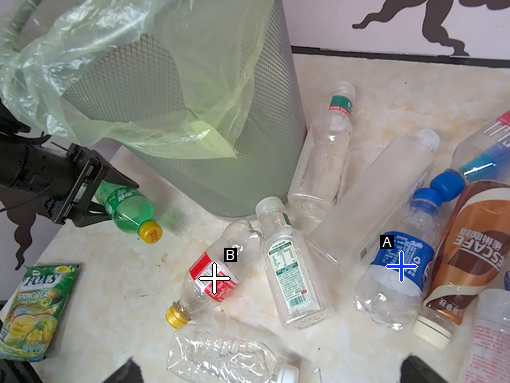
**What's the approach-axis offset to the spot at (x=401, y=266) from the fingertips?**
156 millimetres

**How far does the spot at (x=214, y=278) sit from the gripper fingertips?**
252 millimetres

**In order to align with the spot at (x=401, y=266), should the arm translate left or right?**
Right

